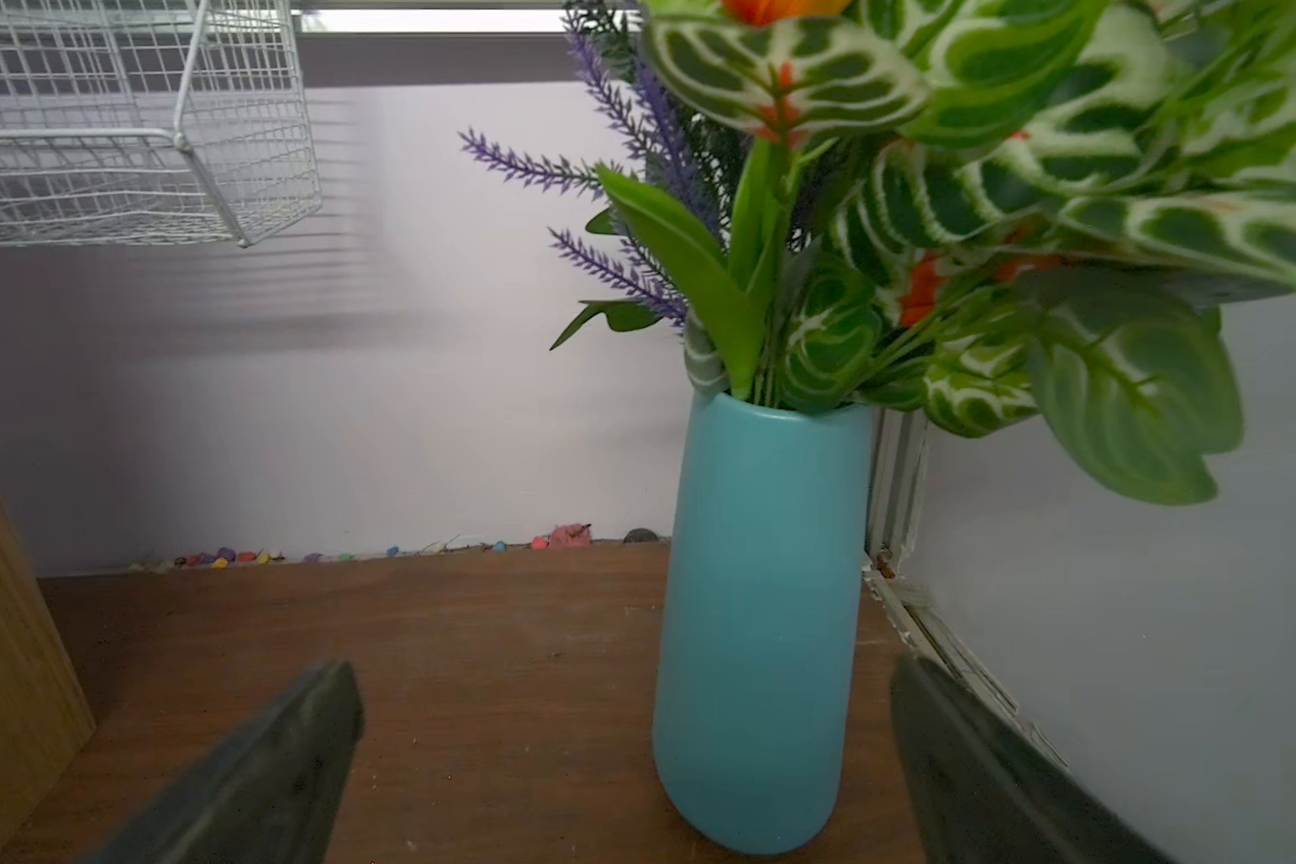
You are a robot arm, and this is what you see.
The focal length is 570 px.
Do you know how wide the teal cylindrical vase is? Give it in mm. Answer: 87
